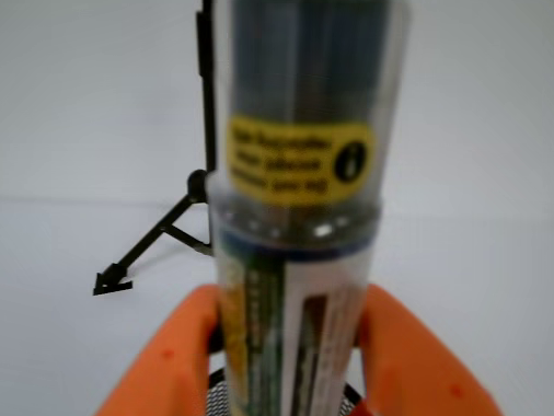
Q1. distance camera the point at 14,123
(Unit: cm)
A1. About 39.2 cm.

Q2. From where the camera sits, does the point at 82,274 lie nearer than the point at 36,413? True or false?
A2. False.

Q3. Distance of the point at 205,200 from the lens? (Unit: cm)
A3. It's about 30.5 cm away.

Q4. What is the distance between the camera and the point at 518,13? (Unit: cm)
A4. Looks like 33.5 cm.

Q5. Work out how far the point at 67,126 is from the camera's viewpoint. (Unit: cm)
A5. The point at 67,126 sits about 39.3 cm away.

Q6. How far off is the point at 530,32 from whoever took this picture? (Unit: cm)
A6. I'd say 34.2 cm.

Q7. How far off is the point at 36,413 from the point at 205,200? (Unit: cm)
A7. About 18.3 cm, straight-line.

